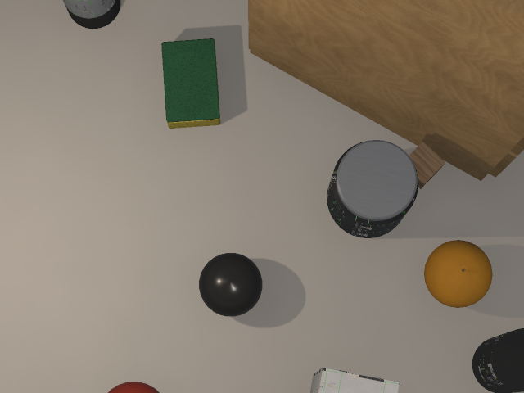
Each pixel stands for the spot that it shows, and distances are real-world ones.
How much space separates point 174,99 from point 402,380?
0.384 metres

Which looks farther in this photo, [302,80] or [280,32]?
[302,80]

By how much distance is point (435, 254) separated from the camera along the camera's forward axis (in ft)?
4.589

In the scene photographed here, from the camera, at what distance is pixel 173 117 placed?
4.694ft

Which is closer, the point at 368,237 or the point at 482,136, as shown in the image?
the point at 482,136

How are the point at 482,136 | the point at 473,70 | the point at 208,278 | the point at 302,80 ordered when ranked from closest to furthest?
the point at 473,70, the point at 482,136, the point at 208,278, the point at 302,80

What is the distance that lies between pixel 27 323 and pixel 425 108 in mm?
480

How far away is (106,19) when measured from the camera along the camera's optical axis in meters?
1.465

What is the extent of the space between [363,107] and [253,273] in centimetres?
21.7

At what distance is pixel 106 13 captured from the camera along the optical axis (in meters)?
1.449

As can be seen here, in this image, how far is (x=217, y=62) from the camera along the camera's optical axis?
4.854ft

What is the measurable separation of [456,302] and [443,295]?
0.62 inches

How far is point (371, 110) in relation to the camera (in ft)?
4.695

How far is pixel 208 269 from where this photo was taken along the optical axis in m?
1.388

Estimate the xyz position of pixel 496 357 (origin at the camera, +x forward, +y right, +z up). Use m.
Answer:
(1.289, 0.225, -0.154)

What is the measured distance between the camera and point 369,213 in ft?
4.358

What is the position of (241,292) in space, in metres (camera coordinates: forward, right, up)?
(1.375, -0.021, -0.098)
